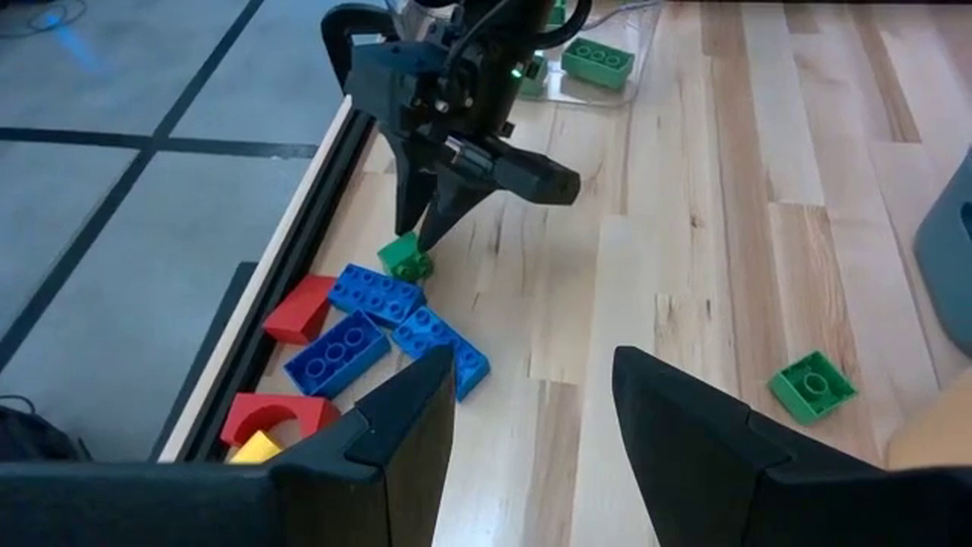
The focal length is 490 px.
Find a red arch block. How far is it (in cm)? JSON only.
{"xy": [258, 411], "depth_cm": 30.7}
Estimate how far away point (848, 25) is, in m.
0.506
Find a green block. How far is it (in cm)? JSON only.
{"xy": [811, 388], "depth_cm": 30.0}
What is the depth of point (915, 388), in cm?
30.6
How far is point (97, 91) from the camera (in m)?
2.006
